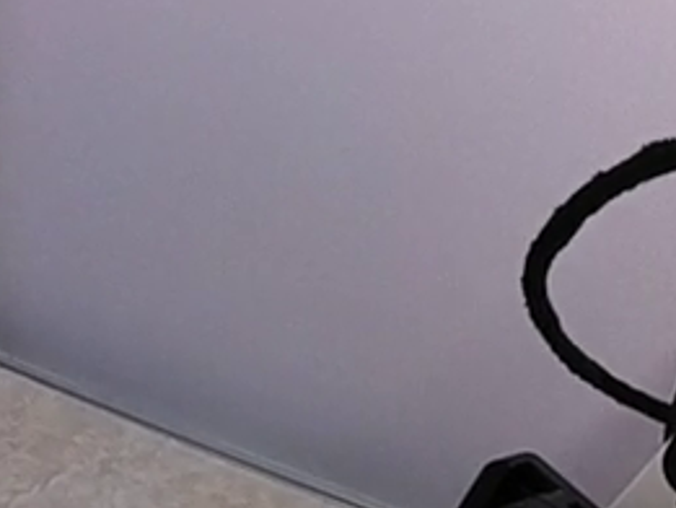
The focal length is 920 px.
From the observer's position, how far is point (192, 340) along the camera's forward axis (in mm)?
786

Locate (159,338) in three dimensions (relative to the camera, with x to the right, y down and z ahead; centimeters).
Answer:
(-15.9, 7.4, 80.0)

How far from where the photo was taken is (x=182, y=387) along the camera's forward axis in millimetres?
806

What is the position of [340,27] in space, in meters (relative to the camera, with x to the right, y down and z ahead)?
(0.002, -0.165, 0.652)

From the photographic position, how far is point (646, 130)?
1.912ft

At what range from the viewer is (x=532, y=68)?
1.984ft

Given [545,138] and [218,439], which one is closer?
[545,138]

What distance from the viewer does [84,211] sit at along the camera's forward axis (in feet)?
2.613

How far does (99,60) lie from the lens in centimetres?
74.4

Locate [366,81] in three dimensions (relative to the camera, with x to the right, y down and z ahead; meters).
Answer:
(0.021, -0.125, 0.657)

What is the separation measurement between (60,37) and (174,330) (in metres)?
0.275

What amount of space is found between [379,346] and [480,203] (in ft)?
0.470

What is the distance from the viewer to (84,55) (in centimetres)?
74.9

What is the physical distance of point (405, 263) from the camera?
0.683 metres

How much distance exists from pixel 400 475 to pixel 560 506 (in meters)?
0.577

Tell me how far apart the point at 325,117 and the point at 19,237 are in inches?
13.50

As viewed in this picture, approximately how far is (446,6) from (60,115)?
14.07 inches

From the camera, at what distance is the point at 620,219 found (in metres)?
0.604

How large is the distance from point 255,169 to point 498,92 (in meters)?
0.204

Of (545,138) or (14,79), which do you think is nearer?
(545,138)
